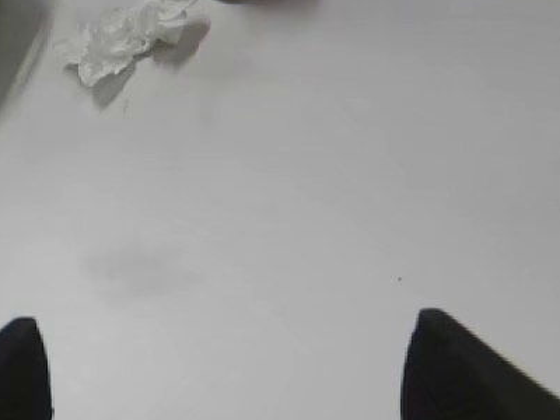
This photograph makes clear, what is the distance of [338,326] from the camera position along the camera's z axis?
36.6 cm

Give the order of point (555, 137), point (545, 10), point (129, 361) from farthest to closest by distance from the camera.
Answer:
point (545, 10), point (555, 137), point (129, 361)

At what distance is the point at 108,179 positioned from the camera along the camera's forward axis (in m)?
0.404

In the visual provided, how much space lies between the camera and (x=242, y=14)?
0.475 metres

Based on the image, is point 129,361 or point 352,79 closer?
point 129,361

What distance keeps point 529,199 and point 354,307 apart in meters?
0.127

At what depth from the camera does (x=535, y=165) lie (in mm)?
426

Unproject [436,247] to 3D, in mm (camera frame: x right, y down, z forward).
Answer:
(88, 21, 394)

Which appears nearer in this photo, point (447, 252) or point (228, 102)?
point (447, 252)

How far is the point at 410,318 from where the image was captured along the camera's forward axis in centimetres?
37.1

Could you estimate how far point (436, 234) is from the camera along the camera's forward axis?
0.398m

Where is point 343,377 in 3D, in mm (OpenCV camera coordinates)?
(32, 86, 353)

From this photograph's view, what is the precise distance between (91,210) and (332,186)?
142mm

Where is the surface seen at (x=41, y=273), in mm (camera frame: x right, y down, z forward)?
(-132, 35, 371)

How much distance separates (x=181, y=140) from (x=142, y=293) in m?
0.103

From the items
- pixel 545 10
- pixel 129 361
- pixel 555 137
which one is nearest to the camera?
pixel 129 361

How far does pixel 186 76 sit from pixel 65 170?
10.1cm

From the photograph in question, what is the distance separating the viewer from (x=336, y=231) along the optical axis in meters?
0.396

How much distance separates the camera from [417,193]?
0.412 meters

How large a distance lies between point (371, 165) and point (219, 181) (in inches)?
3.65

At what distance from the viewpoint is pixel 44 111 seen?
0.425 metres

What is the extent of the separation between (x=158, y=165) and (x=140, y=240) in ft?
0.167
